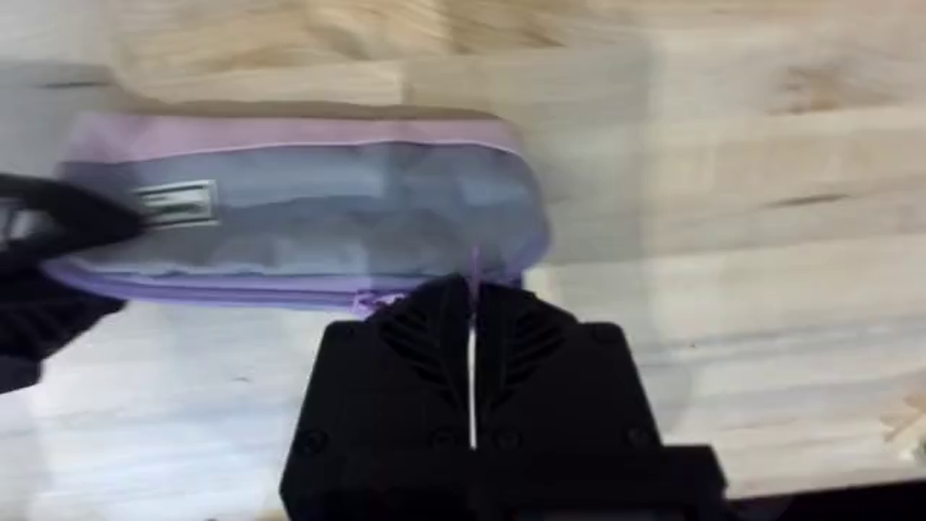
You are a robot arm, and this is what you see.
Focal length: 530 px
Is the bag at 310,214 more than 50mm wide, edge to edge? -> yes
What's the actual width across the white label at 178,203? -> ~18mm
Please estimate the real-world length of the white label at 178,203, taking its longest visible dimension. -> ~30mm
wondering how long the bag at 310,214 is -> ~178mm
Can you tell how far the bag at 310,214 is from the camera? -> ~226mm
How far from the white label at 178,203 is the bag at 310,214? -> ~58mm
